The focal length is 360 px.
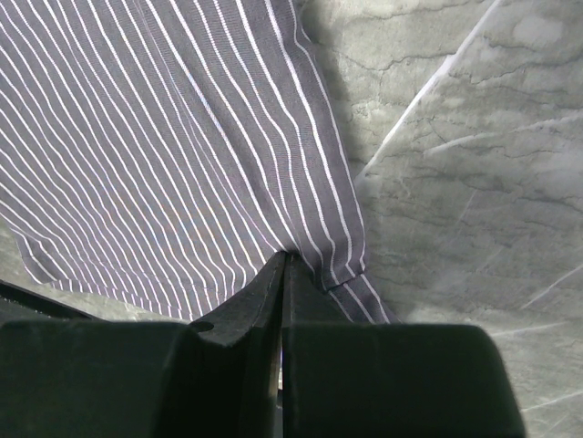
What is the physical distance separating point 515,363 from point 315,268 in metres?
0.092

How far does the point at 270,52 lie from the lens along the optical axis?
106 mm

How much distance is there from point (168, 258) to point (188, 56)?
0.328 ft

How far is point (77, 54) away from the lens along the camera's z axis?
128mm

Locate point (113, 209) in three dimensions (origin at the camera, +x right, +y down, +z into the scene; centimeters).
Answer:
(-8.8, -0.4, 16.9)

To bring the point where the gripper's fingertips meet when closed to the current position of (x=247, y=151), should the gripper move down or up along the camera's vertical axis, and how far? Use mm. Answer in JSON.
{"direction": "up", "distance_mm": 42}

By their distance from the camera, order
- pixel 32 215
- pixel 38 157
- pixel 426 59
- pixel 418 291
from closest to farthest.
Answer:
pixel 426 59 → pixel 418 291 → pixel 38 157 → pixel 32 215

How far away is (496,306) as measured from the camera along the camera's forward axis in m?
0.134

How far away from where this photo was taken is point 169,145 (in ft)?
0.456

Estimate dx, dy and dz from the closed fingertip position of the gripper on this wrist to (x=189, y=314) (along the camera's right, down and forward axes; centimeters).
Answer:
(-5.5, 3.6, 5.0)

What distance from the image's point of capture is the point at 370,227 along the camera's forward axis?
13.2cm

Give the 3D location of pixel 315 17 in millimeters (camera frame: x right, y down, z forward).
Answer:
(5, -56, 99)

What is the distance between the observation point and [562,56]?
0.286 ft

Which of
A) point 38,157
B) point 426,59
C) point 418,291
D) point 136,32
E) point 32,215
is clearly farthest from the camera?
point 32,215

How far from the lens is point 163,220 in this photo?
16.4 cm

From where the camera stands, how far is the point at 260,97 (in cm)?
11.5

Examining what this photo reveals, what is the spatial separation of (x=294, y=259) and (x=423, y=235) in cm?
4.7

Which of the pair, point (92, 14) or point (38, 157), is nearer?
point (92, 14)

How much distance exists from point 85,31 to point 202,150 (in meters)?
0.055

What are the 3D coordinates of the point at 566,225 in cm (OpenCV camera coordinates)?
(8.3, 0.3, 10.9)

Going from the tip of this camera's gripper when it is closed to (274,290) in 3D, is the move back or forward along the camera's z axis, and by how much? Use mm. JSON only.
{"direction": "back", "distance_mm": 49}

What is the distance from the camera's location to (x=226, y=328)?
7.4cm

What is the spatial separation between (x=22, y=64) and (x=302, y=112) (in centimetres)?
11.5

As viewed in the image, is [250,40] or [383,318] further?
[383,318]

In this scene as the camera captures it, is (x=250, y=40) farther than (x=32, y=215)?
No

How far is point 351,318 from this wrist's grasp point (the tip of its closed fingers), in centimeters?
3.6

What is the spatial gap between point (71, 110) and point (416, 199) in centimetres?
14.0
